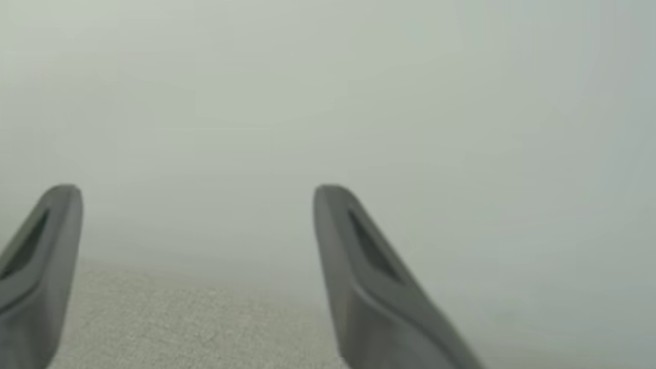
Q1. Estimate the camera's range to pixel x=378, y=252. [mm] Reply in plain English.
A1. I'd say 93 millimetres.

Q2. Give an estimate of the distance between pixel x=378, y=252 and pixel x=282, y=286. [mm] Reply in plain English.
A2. Roughly 508 millimetres in a straight line.

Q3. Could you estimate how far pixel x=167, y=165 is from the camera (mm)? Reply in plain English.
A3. Roughly 571 millimetres.

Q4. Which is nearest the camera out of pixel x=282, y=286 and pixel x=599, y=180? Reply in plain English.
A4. Pixel x=599, y=180 is nearer the lens.

